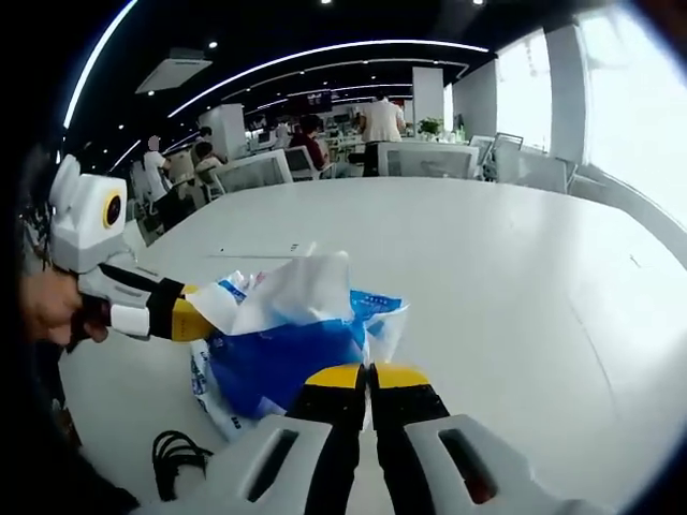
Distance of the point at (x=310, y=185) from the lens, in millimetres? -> 914 mm
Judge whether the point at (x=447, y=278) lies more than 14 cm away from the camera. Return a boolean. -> true
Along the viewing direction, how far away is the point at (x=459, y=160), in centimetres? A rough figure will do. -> 84 cm
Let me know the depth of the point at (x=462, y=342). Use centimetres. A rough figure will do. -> 24 cm
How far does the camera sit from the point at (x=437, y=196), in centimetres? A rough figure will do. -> 68 cm
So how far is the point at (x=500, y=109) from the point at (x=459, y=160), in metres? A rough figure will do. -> 3.07 m
